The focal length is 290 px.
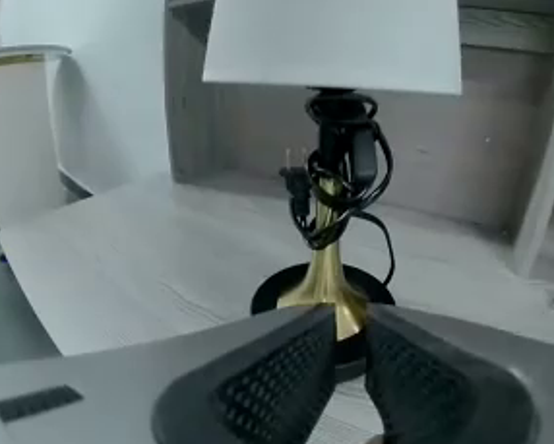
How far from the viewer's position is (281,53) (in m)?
0.13

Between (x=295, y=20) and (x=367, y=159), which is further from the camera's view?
(x=367, y=159)

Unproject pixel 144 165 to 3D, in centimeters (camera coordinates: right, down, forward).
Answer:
(-42.7, -16.6, 92.0)

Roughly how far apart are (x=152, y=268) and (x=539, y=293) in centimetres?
42.7

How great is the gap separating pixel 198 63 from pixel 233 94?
9.2 cm

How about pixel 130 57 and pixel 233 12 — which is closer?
pixel 233 12

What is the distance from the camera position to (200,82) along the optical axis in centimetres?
52.8

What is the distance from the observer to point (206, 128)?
0.58 m

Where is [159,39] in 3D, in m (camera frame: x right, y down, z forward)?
(-0.328, -0.454, 0.672)

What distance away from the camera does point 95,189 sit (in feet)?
4.18

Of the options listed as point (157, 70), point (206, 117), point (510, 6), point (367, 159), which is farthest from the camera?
point (157, 70)

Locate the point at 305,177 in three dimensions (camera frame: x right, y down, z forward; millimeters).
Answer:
(19, -31, 204)

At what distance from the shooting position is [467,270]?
0.29 meters

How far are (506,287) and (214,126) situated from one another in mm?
575

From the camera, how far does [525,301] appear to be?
23.6 cm

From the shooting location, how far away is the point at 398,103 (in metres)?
0.38

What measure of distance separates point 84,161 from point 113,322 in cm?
129.1

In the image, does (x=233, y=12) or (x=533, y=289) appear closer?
(x=233, y=12)

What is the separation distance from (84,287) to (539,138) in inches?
21.45

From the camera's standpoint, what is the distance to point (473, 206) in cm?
37.3

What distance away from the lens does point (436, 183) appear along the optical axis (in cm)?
39.5

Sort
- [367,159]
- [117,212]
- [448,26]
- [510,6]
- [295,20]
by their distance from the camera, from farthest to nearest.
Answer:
[117,212] > [510,6] > [367,159] > [295,20] > [448,26]

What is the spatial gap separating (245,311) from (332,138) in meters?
0.18
